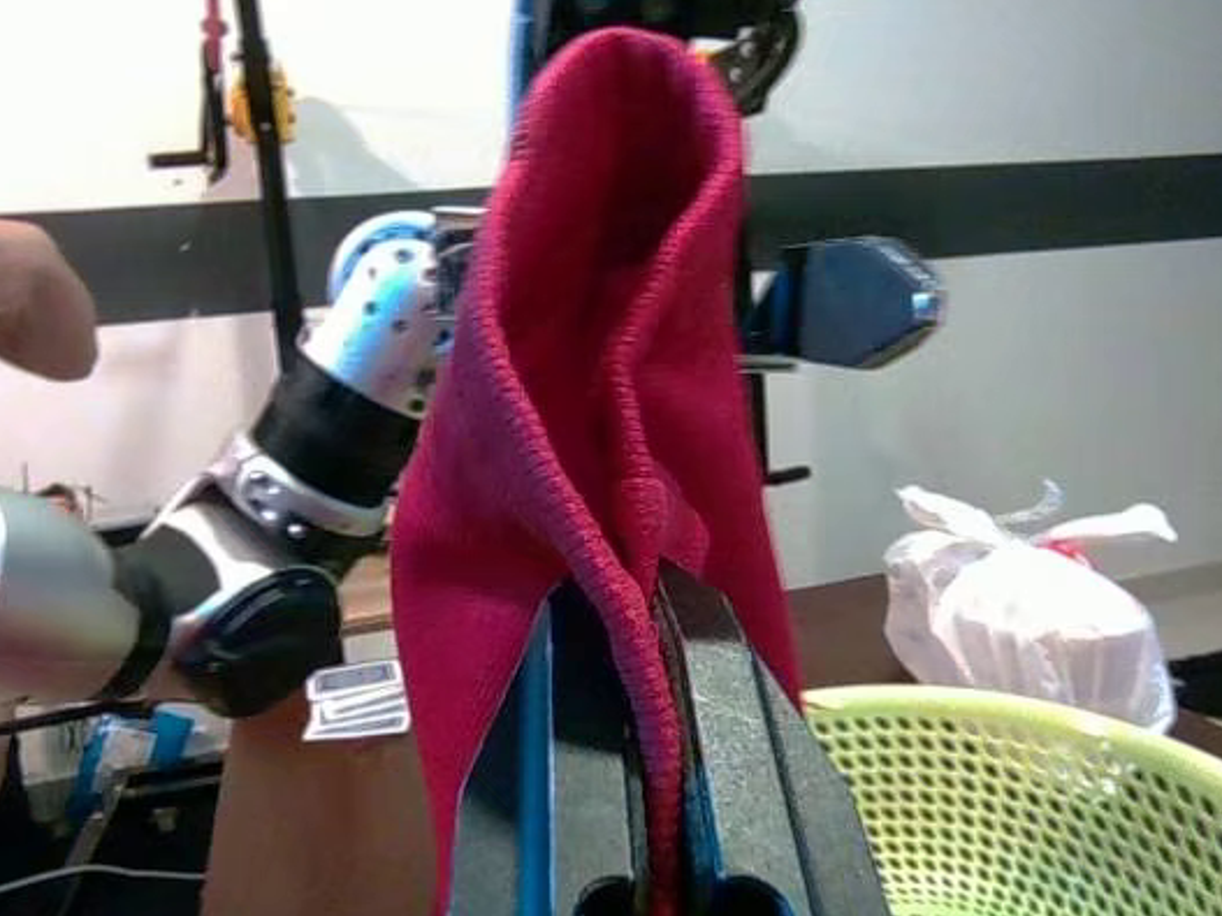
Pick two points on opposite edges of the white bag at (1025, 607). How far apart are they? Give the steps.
Real size ~ 18.9 cm
Edges: (888, 597), (1151, 618)
Size in the image = sqrt((1151 - 888)**2 + (618 - 597)**2) = 264 px
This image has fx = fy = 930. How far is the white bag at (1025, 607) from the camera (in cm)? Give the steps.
Distance = focal length * real size / size in the image = 930 * 18.9 / 264 = 66.6 cm
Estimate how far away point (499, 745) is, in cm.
7.2
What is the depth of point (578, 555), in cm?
8.0
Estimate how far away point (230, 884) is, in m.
0.57
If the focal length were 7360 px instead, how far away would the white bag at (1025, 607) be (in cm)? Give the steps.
Distance = focal length * real size / size in the image = 7360 * 18.9 / 264 = 526.9 cm
